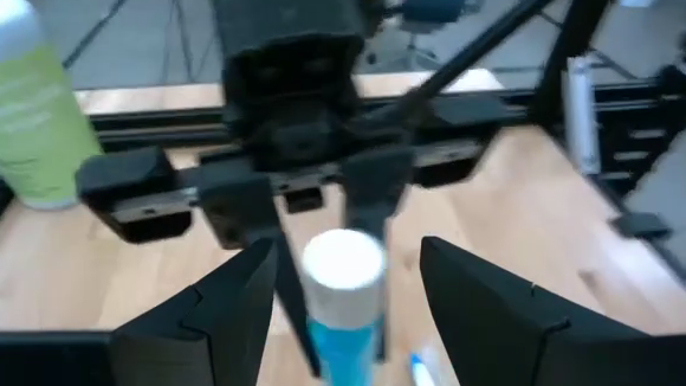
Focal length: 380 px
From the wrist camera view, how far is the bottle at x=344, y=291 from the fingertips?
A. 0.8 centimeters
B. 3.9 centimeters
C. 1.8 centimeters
C.
